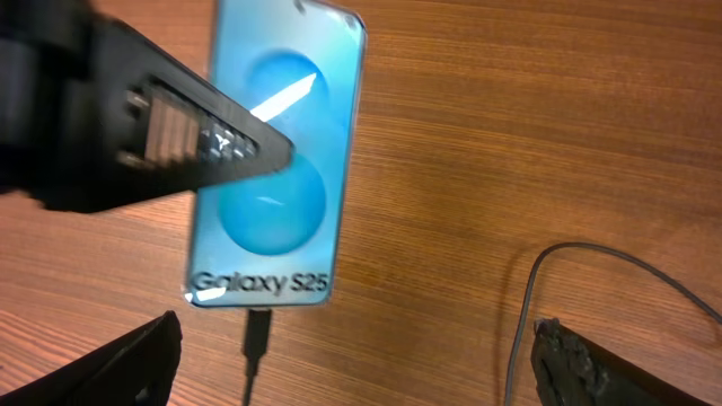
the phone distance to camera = 16.6 cm.
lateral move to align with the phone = Left: 3.1 cm.
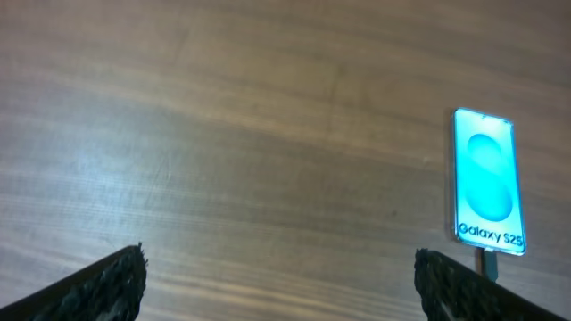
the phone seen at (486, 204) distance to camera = 28.3 cm.
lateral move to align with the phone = Right: 19.9 cm.
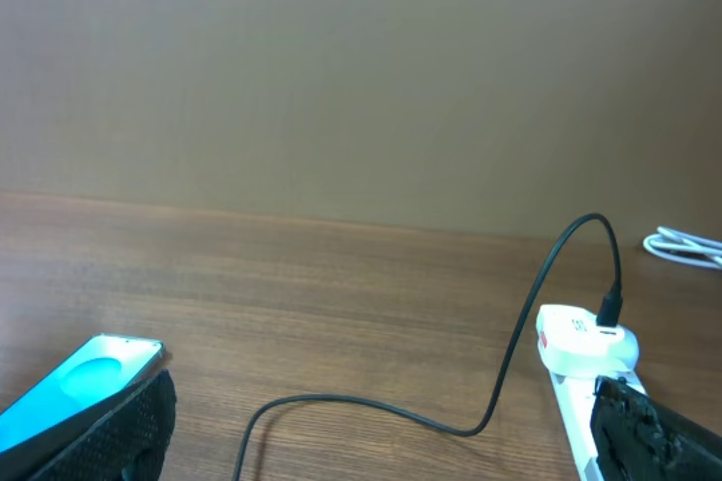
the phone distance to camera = 35.4 cm.
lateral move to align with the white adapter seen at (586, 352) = Right: 15.2 cm.
